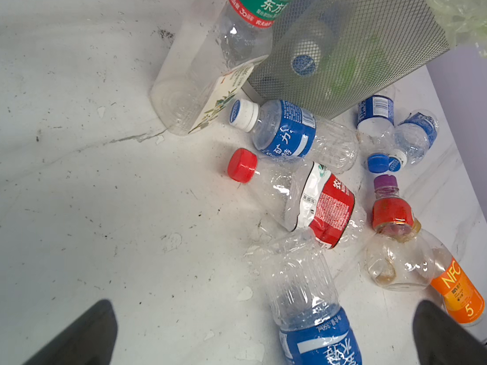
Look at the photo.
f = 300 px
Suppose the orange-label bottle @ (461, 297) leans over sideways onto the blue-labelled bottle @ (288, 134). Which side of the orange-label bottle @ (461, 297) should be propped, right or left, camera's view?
left
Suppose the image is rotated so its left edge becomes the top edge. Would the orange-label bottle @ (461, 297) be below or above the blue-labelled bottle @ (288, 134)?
below
